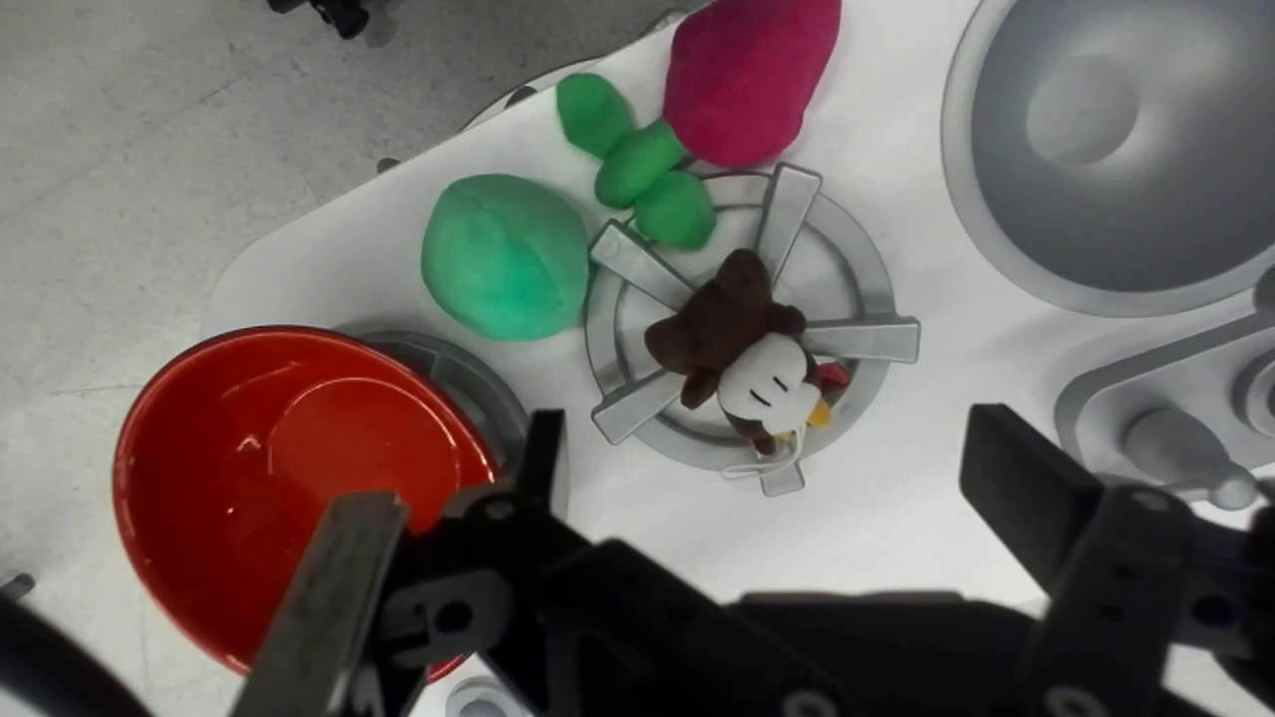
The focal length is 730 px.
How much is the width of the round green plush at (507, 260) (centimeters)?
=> 6.6
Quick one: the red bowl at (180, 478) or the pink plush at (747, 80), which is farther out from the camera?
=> red bowl
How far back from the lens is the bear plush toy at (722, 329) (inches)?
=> 11.1
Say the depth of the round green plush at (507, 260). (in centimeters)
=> 27.0
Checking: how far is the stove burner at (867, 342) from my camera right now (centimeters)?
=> 30.2
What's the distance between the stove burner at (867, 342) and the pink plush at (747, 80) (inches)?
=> 4.5
